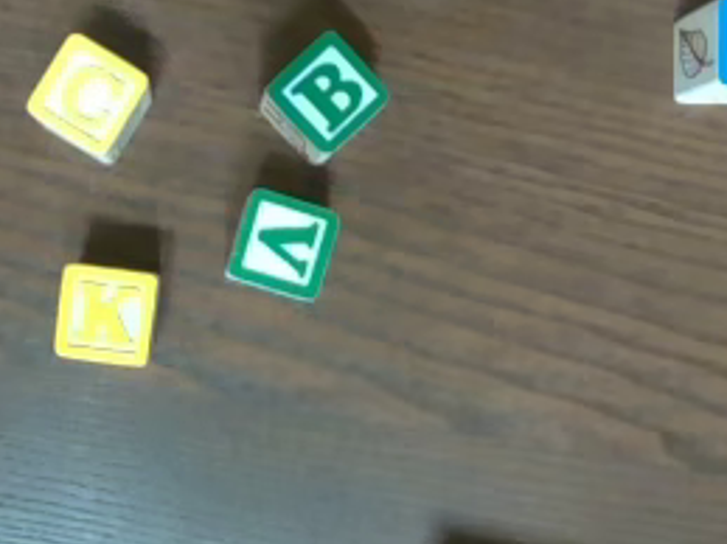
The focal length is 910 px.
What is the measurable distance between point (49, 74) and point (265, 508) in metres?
0.167

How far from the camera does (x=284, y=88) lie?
0.296 metres

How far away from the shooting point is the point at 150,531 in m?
0.316

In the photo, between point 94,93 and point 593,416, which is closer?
point 94,93

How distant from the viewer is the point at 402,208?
0.334m

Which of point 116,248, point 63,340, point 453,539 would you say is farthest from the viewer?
point 453,539

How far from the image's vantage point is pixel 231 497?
0.322 metres

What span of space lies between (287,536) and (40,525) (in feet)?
0.291

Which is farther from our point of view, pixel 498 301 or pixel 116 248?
pixel 498 301

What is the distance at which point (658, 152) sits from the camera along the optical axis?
0.351m

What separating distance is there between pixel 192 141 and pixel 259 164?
0.082 feet

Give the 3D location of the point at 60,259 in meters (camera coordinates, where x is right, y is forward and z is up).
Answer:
(-0.107, 0.311, 0.005)

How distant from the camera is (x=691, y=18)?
1.115 feet

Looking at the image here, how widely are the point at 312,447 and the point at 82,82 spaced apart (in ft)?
0.489

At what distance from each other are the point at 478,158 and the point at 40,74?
0.520 ft

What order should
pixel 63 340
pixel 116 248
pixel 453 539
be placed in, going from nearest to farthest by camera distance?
1. pixel 63 340
2. pixel 116 248
3. pixel 453 539

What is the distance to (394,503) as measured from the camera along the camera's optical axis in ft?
1.091

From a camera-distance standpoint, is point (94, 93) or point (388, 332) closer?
point (94, 93)

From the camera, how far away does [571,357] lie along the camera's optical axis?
345 mm

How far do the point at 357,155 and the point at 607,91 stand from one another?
94 mm

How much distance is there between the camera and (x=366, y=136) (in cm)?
33.2

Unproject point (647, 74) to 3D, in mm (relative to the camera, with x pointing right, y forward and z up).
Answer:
(100, 351, 71)

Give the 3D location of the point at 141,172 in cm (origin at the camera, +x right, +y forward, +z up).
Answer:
(-7.9, 31.7, 3.5)
